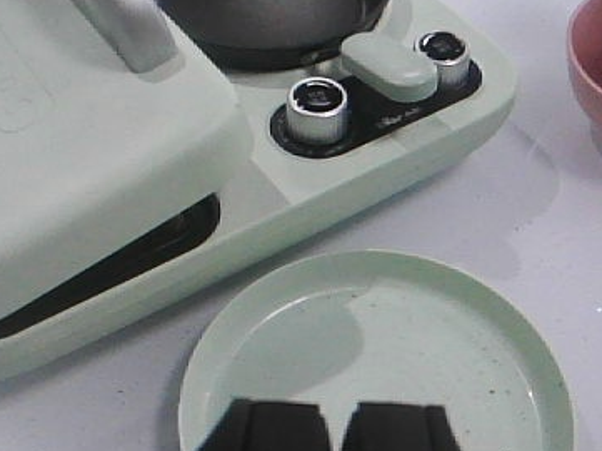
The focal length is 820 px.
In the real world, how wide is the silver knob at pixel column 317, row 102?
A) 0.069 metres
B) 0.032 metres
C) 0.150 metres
B)
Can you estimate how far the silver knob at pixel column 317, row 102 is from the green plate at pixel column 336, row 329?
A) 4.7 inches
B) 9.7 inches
A)
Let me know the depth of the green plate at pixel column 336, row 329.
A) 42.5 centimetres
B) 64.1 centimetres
A)
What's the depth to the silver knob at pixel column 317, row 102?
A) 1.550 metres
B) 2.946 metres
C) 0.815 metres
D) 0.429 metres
D)
